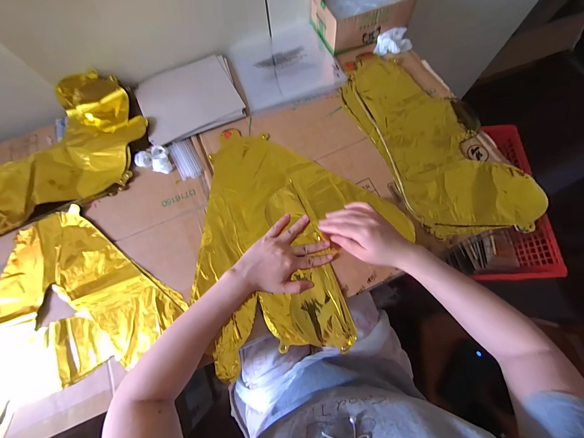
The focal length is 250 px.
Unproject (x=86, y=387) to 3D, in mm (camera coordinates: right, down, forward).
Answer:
(-315, 258, 386)

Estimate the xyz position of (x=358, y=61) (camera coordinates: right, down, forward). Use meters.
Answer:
(0.143, -0.337, 0.539)

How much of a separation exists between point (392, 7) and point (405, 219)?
43.3cm

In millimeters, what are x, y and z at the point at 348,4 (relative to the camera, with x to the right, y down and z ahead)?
(121, -457, 536)

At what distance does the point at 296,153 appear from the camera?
0.484 m

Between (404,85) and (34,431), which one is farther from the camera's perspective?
(404,85)

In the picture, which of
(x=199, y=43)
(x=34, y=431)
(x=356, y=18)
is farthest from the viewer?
(x=199, y=43)

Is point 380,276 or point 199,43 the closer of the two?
point 380,276

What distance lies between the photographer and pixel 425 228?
43.1cm

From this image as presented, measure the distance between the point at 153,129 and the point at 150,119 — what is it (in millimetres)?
22

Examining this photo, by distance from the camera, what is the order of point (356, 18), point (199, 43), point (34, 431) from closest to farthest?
point (34, 431) → point (356, 18) → point (199, 43)

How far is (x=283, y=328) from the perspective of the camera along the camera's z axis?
0.402 meters

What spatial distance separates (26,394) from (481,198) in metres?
0.808

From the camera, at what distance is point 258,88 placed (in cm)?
65.4

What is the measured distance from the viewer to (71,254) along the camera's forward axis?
445 millimetres

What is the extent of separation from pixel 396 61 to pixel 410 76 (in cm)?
4.6

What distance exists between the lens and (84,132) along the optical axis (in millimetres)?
537

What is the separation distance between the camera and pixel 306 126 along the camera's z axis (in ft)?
1.652

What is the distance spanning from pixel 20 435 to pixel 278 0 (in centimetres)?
93.3

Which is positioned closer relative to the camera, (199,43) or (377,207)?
(377,207)

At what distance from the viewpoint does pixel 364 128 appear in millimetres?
492

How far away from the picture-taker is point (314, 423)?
0.289 metres

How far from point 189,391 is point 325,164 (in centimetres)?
95.1
